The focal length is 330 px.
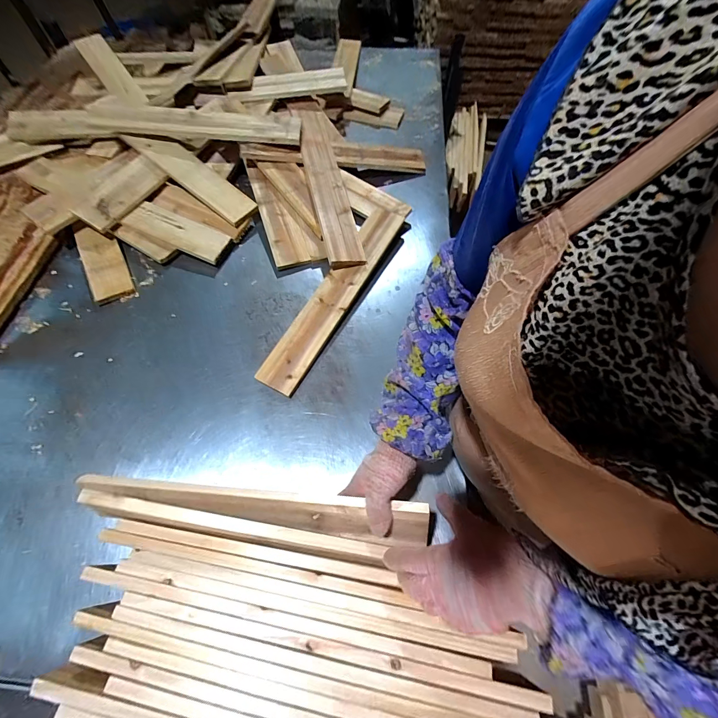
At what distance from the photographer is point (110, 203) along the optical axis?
0.73 meters

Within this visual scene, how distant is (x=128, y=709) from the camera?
0.35 meters

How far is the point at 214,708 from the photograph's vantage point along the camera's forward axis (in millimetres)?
353

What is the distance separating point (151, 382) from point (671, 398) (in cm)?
71.1

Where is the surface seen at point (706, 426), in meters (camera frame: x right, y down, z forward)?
(0.163, 0.032, 0.154)

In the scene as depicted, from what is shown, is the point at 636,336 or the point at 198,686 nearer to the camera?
the point at 636,336

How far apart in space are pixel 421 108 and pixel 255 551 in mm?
1243

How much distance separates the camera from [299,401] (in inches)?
23.56

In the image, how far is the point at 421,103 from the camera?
1042 mm

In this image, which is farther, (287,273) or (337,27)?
(337,27)

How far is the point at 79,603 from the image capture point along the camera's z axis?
447 millimetres

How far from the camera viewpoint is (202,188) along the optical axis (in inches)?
30.23

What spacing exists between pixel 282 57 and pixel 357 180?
65.8 centimetres

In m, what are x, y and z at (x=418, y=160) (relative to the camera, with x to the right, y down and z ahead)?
(0.163, -0.547, 0.900)

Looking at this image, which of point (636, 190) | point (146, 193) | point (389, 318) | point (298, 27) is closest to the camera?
point (636, 190)

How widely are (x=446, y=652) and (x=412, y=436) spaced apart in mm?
245

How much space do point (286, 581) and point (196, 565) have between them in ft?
0.38

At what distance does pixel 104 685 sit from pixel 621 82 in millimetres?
665

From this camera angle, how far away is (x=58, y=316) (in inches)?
26.45

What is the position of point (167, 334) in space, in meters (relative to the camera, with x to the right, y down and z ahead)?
(-0.385, -0.050, 0.659)

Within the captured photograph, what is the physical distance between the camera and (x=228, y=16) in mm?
1234

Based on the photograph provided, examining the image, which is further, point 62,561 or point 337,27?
point 337,27

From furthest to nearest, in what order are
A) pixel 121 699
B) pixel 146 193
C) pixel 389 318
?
pixel 146 193, pixel 389 318, pixel 121 699
